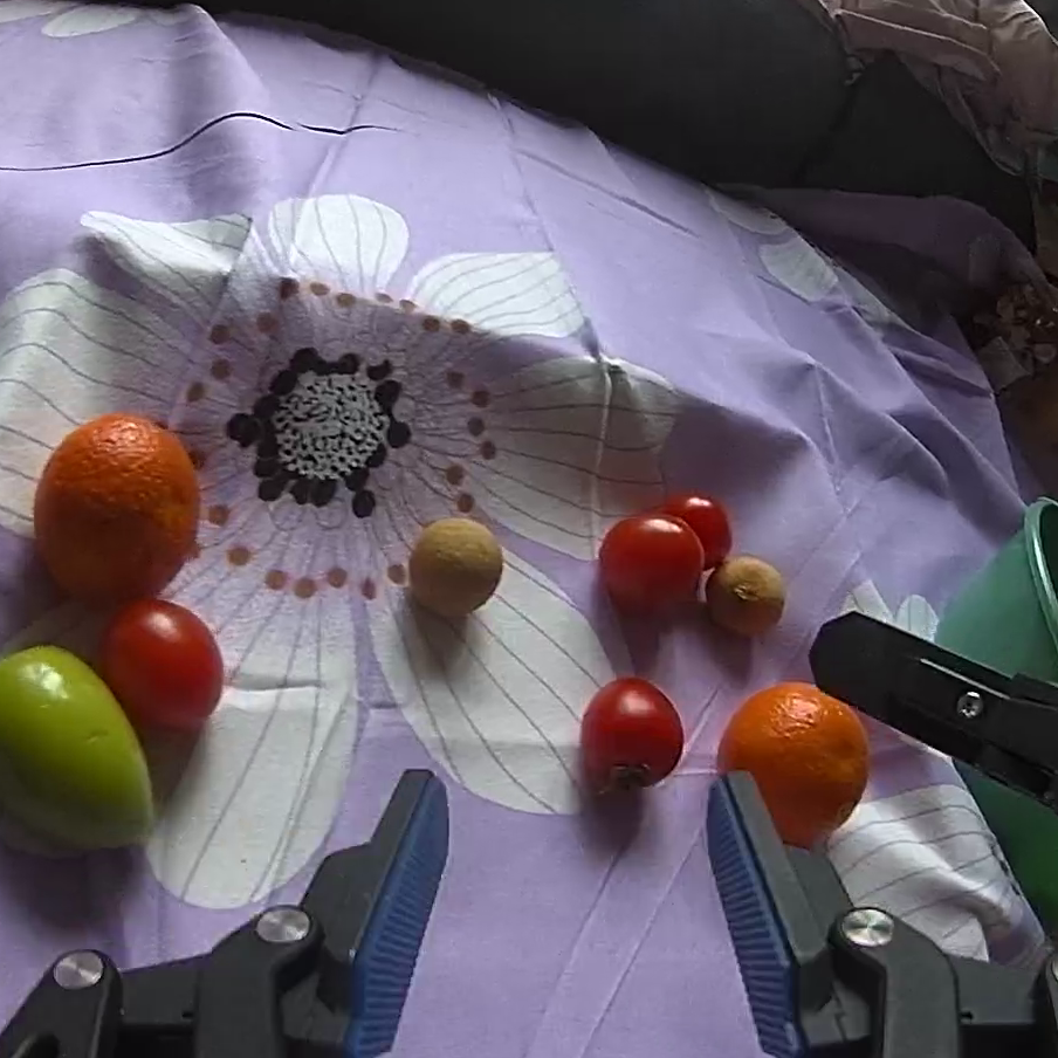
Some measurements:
After rotating the frame by 180°, which direction from the small orange at 795,756, right or left, would you look to find the green fruit at 54,746?
=> Right.
In image pixel coordinates, with x growing rightward, does the green fruit at 54,746 have a smaller x value than the small orange at 795,756?
=> Yes.
Suppose a radar at the camera lens pinged once. Would the echo off the red tomato at 632,732 arrive after the echo off the green fruit at 54,746?
=> Yes.
Cutting away the image from the bottom up, is the small orange at 795,756 gone before the tan round fruit at 746,593?
=> Yes.
